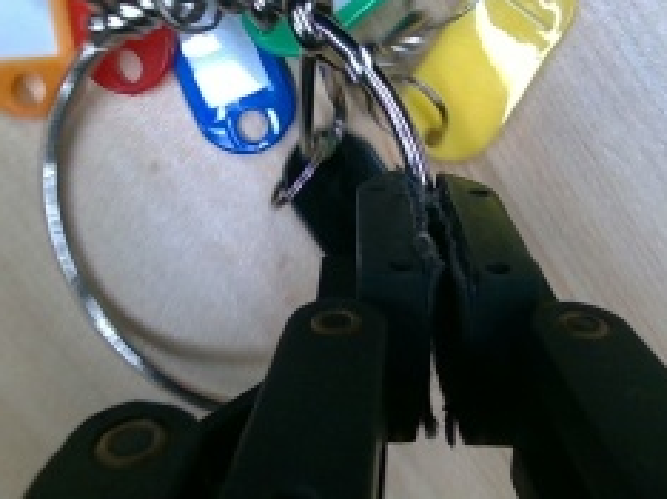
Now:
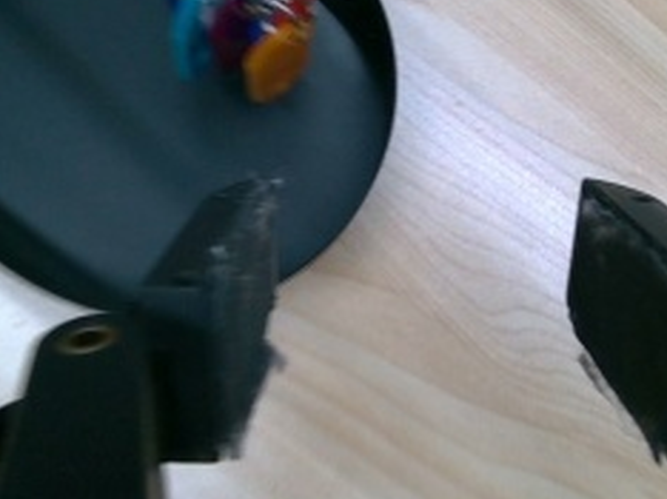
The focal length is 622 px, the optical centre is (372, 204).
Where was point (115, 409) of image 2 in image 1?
on the gripper
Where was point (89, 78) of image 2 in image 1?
out of view
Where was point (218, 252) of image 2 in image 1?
on the gripper
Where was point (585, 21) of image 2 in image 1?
out of view
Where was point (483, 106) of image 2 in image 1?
out of view
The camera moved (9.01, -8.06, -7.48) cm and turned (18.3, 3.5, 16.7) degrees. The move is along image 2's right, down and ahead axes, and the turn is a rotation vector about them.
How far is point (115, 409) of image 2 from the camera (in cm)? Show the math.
In image 1: it moves with the camera, so can't triangulate
Estimated depth ≈ 5.8 cm
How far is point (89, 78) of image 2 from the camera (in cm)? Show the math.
In image 1: out of view, so can't triangulate
Estimated depth ≈ 22.9 cm
